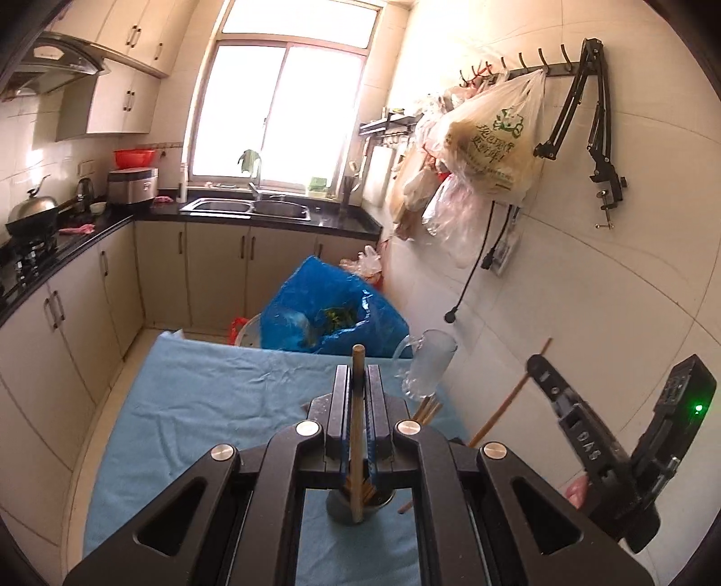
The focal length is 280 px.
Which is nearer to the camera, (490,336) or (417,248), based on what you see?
(490,336)

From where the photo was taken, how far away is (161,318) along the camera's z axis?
4.842 feet

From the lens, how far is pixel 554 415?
0.424 metres

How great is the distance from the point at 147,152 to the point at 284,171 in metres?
1.028

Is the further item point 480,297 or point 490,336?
point 480,297

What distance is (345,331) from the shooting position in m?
0.720

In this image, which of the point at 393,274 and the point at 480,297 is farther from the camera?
the point at 393,274

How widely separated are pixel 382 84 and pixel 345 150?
0.593 m

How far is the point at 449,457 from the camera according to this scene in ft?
0.212

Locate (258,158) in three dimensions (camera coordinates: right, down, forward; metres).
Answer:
(-0.628, -0.905, 1.511)

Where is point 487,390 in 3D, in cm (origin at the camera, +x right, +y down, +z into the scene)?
(33.6, 23.0, 63.8)

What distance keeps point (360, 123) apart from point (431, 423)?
1.892 meters

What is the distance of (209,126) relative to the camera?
59.10 inches

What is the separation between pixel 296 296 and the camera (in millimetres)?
836

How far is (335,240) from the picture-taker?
4.882ft

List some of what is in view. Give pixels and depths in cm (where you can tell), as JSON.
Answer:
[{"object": "wooden chopstick", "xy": [357, 433]}, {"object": "blue-clothed table", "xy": [203, 406], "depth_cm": 43.5}, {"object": "dark grey utensil cup", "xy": [340, 509], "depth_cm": 29.5}, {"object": "blue plastic bag", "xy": [329, 311], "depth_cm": 94.3}]

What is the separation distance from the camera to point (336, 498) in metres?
0.296
